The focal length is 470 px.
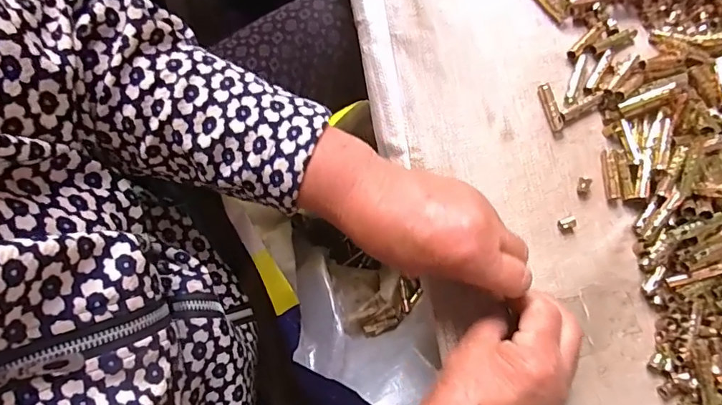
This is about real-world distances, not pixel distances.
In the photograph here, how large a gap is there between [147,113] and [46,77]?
52 millimetres

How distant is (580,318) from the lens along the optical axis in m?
0.332

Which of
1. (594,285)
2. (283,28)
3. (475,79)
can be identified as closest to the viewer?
(594,285)

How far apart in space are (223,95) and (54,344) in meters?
0.160

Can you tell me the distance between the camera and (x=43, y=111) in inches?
9.91

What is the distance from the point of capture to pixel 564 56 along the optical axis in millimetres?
387

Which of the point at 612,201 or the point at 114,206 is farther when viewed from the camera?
the point at 612,201

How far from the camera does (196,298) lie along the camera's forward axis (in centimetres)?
31.3

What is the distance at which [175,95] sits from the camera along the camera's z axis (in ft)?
0.925

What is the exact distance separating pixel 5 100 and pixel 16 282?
0.311ft

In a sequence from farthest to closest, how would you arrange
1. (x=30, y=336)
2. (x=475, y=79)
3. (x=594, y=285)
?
(x=475, y=79) > (x=594, y=285) > (x=30, y=336)

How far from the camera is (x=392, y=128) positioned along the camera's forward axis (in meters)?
0.369

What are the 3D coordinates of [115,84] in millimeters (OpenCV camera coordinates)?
(-143, -69, 279)

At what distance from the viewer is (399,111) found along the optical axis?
0.370m

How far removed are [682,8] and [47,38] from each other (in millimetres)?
477

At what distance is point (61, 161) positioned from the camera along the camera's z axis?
0.881 ft

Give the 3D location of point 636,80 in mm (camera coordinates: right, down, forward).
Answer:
(218, -97, 371)

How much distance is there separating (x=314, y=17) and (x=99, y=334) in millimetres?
331

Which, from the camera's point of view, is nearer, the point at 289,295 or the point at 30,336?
the point at 30,336

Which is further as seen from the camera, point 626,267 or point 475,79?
point 475,79

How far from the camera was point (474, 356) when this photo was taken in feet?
0.910

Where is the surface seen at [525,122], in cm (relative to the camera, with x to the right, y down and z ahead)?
(13.1, -6.3, 37.3)

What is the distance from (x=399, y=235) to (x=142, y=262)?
14.2 centimetres
